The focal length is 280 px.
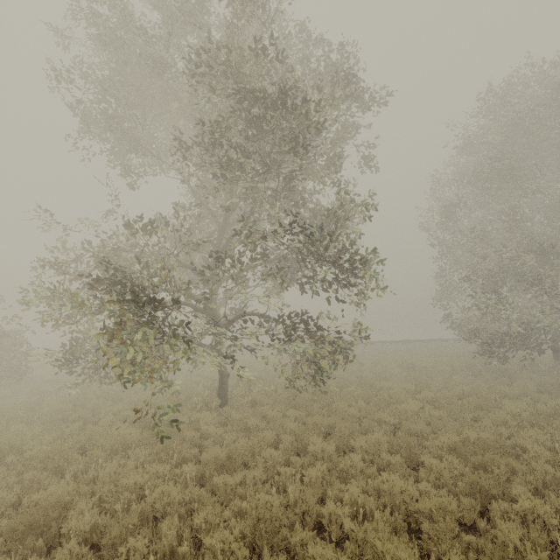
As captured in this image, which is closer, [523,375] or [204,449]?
[204,449]

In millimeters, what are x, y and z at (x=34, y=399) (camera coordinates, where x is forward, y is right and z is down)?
(12445, -10909, 5309)

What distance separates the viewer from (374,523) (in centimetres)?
458

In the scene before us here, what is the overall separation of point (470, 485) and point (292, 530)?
376 centimetres

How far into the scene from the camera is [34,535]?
14.8 feet

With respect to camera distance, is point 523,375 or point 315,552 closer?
point 315,552

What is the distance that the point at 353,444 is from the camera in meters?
7.42

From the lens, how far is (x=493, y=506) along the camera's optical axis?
5070mm

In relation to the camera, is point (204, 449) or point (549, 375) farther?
point (549, 375)

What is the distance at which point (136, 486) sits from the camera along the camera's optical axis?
589 cm

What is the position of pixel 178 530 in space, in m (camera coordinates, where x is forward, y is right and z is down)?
(4.70, -1.70, 4.21)

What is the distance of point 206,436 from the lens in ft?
27.8

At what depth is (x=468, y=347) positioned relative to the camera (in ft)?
90.0

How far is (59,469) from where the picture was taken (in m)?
6.84

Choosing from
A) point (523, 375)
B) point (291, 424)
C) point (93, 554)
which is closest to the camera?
point (93, 554)

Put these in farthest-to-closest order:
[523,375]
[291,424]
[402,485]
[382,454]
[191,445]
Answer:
1. [523,375]
2. [291,424]
3. [191,445]
4. [382,454]
5. [402,485]

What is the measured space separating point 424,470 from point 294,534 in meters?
3.49

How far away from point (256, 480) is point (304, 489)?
1.03 metres

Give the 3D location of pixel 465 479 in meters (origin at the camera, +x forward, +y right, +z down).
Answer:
(5.59, 3.71, 3.99)

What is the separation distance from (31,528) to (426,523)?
6642 millimetres

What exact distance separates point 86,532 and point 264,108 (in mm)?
8896

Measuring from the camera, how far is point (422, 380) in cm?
1409
